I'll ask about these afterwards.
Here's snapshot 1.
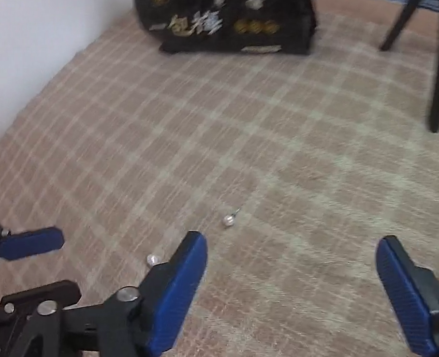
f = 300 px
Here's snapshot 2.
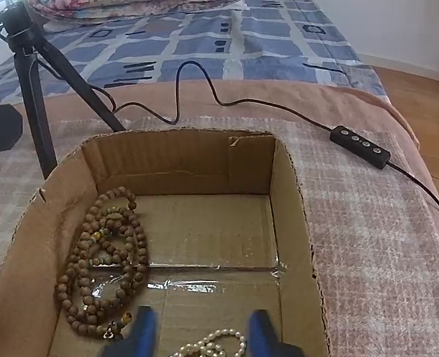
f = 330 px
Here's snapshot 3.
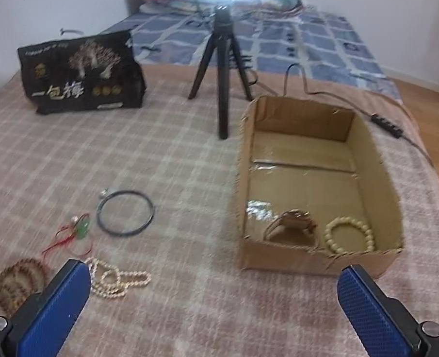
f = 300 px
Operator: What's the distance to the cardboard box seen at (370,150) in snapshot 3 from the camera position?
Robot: 14.5 in
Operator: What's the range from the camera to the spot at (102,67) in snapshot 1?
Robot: 17.5 in
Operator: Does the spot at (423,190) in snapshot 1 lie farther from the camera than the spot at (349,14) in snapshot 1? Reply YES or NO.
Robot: NO
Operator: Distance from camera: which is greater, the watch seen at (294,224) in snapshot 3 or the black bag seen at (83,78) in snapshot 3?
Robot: the black bag
